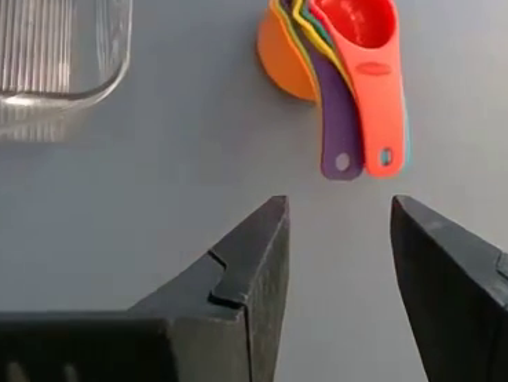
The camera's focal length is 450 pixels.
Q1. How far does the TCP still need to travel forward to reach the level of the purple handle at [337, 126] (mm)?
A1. around 152mm

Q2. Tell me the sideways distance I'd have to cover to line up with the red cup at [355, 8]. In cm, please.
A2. right: 1.8cm

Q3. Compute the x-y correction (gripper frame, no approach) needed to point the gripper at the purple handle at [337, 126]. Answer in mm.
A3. right: 5mm, down: 24mm

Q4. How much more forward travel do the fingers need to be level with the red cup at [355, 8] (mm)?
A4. around 207mm

